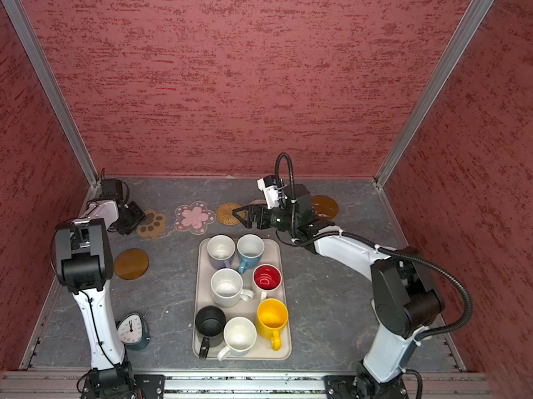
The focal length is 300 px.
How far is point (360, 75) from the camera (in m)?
0.928
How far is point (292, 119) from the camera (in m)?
1.047
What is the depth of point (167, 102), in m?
1.002
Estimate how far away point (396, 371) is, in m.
0.633
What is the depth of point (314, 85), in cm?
94.9
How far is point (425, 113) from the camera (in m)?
1.002
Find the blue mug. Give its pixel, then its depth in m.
(251, 247), 0.957 m
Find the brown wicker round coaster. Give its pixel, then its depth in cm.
(224, 214), 111.4 cm
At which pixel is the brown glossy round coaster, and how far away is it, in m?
(324, 206), 1.136 m
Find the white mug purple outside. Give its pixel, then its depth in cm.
(221, 248), 98.9 cm
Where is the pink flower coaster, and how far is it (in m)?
(194, 217), 1.113 m
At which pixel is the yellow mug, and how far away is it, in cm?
(272, 314), 86.4 cm
